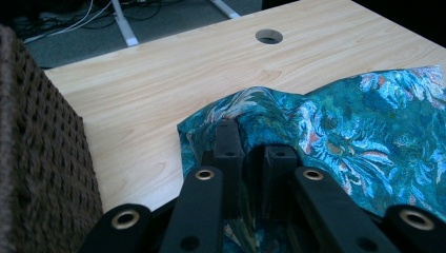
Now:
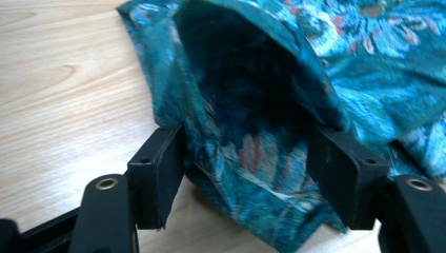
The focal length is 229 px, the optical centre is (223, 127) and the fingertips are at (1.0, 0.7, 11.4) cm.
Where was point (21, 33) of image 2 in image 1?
[130, 144]
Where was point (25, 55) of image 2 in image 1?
[136, 159]
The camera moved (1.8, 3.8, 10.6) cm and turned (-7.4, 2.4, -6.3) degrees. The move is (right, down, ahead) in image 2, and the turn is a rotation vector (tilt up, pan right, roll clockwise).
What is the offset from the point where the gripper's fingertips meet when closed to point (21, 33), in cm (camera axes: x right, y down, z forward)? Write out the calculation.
Same point in image 1: (130, 144)
Lens distortion: small
Corrected for the turn = (130, 144) rotated by (7.4, -2.4, 6.3) degrees = (119, 103)
Parallax in x = 119 - 21 = 98 px
Pixels from centre = 119 - 223 = -104 px
Depth = (focal length · move right - pixels from centre · move ahead) / parallax = (229 · 1.8 - (-104) · 10.6) / 98 = (412.2 - (-1102.4)) / 98 = 1514.6 / 98 = 15.5 cm
Right of the camera = (x - centre x) · depth / focal length = (21 - 223) · 15.5 / 229 = -13.7 cm
Down from the camera = (y - centre y) · depth / focal length = (33 - 127) · 15.5 / 229 = -6.4 cm
From the fingertips = (right, down, depth) - fingertips = (-13.7, -6.4, 15.5) - (1.0, 0.7, 11.4) = (-14.7, -7.1, 4.1) cm
Would closing now pinch that exact spot? no
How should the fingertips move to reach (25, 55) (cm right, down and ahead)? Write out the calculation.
Same point in image 1: (136, 159)
Lens distortion: small
Corrected for the turn = (136, 159) rotated by (7.4, -2.4, 6.3) degrees = (124, 119)
Parallax in x = 124 - 25 = 99 px
Pixels from centre = 124 - 223 = -99 px
Depth = (focal length · move right - pixels from centre · move ahead) / parallax = (229 · 1.8 - (-99) · 10.6) / 99 = (412.2 - (-1049.4)) / 99 = 1461.6 / 99 = 14.8 cm
Right of the camera = (x - centre x) · depth / focal length = (25 - 223) · 14.8 / 229 = -12.8 cm
Down from the camera = (y - centre y) · depth / focal length = (55 - 127) · 14.8 / 229 = -4.7 cm
From the fingertips = (right, down, depth) - fingertips = (-12.8, -4.7, 14.8) - (1.0, 0.7, 11.4) = (-13.8, -5.4, 3.4) cm
Would closing now pinch that exact spot? no
